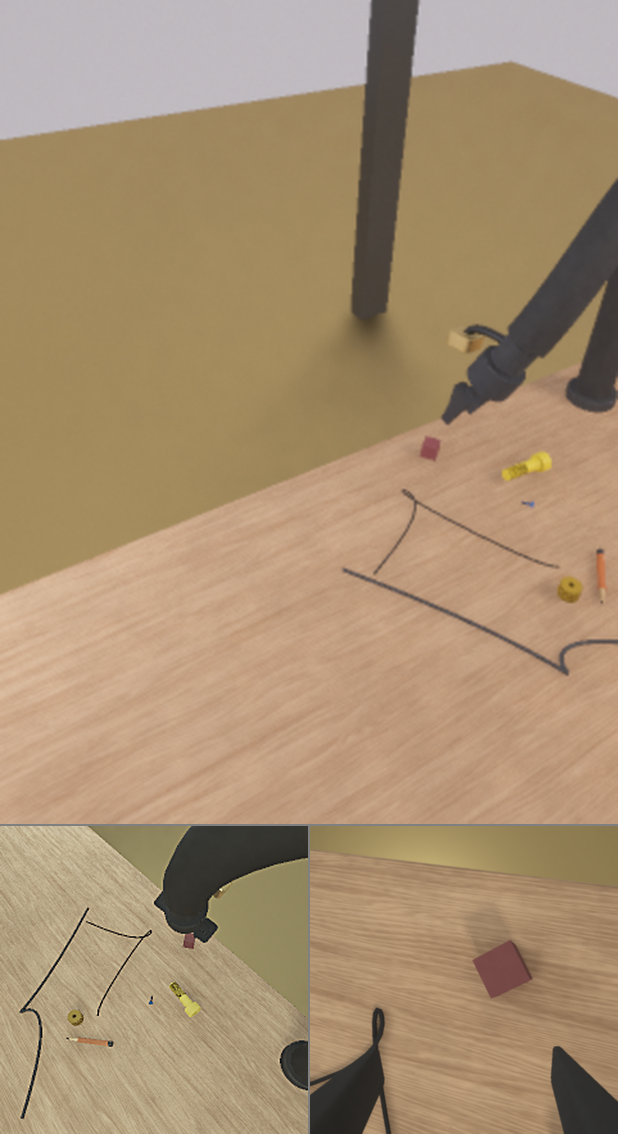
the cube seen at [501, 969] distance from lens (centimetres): 17.7
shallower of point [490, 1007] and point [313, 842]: point [490, 1007]
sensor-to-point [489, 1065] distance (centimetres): 20.7
